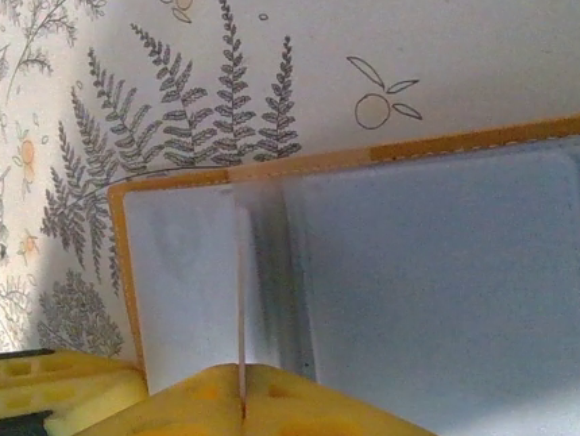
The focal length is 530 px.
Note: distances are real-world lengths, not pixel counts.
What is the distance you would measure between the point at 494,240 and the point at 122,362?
139mm

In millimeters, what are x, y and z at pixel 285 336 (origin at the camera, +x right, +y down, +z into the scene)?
(-1, 29, 132)

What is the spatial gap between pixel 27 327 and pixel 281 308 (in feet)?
0.584

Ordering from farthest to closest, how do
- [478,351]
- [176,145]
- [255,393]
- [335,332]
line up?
[176,145]
[335,332]
[478,351]
[255,393]

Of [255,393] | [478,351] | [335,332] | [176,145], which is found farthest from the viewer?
[176,145]

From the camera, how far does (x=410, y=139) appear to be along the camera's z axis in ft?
0.367

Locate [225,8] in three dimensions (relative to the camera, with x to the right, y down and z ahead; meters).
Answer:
(-0.018, -0.058, 0.141)

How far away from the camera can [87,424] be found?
0.504 ft

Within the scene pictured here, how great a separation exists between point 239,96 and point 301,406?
9.0cm

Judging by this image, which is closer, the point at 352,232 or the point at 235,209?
the point at 352,232

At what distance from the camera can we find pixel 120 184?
18.2 cm

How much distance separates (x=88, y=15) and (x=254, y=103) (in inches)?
3.65

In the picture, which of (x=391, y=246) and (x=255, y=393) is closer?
(x=255, y=393)

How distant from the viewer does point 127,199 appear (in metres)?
0.162

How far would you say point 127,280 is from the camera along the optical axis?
0.176 m

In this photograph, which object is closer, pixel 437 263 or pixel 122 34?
pixel 437 263

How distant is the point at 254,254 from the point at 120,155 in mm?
77

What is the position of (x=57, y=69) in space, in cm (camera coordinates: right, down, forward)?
(-9.5, -6.1, 20.5)

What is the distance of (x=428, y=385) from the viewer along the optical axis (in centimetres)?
10.8

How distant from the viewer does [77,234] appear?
20.9 centimetres

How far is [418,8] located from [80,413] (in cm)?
14.1

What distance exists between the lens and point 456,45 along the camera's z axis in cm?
10.4

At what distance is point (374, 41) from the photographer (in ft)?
0.376
